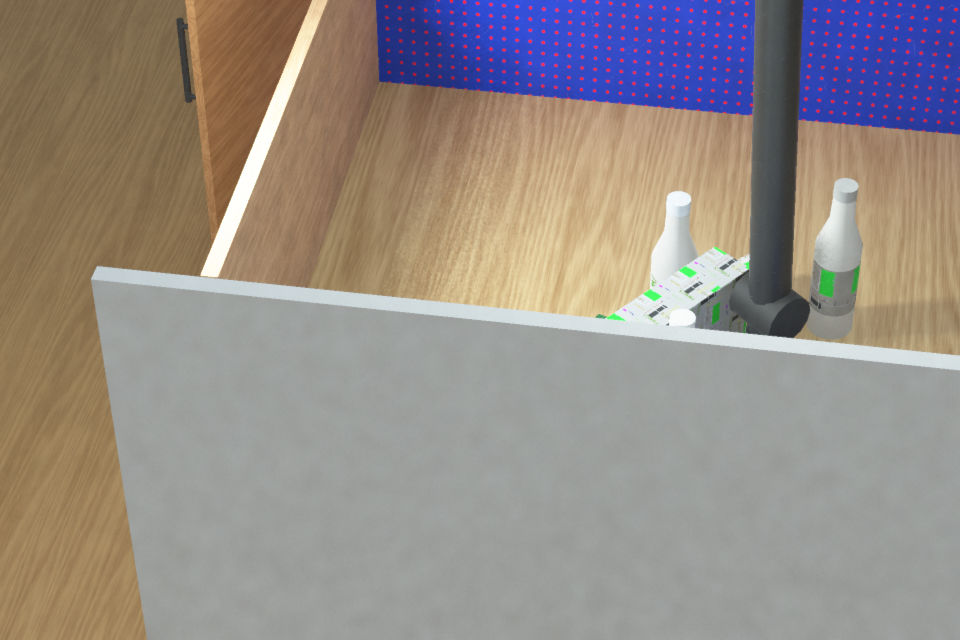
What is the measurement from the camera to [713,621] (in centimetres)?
233.0

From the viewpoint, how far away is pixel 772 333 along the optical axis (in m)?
2.705

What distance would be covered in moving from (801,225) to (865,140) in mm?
227

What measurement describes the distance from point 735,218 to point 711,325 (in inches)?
16.22

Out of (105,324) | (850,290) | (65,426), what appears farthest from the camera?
(65,426)

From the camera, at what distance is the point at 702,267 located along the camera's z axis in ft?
9.149

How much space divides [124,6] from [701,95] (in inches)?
70.19

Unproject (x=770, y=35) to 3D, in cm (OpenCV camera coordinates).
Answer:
(31.1, -30.5, 243.2)

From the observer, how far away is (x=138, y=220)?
418.9cm

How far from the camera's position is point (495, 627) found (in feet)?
7.848

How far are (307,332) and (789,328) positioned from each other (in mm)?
775

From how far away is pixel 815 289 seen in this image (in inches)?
115.51

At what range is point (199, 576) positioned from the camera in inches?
95.19

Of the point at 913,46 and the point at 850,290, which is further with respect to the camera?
the point at 913,46

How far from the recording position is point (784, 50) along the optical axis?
244.3cm

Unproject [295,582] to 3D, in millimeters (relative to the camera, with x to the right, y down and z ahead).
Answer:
(-195, 277, 2398)

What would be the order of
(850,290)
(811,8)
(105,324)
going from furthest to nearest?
1. (811,8)
2. (850,290)
3. (105,324)

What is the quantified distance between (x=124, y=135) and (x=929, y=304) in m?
1.906

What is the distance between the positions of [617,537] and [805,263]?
92.0 centimetres

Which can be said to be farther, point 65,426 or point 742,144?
point 65,426

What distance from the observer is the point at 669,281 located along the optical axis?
9.084 feet

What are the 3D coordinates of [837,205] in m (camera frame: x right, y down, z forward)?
(0.449, -0.144, 2.849)
